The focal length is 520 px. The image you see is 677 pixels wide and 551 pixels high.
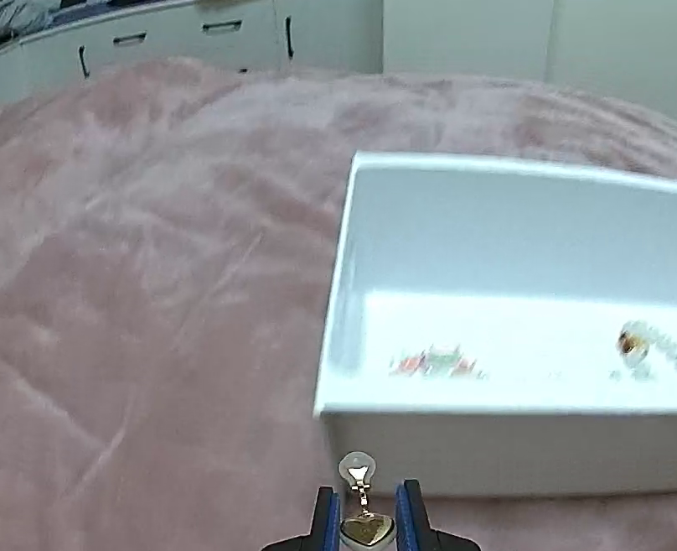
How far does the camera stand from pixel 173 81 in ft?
2.17

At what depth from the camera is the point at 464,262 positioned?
1.094ft

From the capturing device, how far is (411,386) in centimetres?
17.3

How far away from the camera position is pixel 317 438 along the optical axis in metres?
0.26

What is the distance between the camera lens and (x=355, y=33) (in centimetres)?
143.5

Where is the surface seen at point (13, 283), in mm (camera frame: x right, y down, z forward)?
(-259, -5, 354)

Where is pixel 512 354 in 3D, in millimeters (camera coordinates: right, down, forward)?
(109, 47, 307)

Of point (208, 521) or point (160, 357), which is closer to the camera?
point (208, 521)

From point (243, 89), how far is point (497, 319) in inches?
19.69

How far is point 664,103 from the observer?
111.4cm

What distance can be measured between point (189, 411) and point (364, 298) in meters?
0.14

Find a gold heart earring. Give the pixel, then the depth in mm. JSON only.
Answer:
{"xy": [364, 528], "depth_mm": 109}

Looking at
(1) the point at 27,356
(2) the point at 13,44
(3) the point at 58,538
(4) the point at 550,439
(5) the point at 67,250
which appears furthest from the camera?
(2) the point at 13,44

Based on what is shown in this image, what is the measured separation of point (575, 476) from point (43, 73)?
7.019 feet

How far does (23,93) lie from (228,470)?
2.04 m

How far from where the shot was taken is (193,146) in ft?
1.68

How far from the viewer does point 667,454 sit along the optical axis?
0.615 feet

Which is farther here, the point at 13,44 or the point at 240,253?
the point at 13,44

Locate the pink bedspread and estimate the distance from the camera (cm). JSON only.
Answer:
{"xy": [61, 338], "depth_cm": 30.8}

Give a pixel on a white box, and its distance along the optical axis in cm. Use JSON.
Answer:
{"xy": [555, 440], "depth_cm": 18.4}
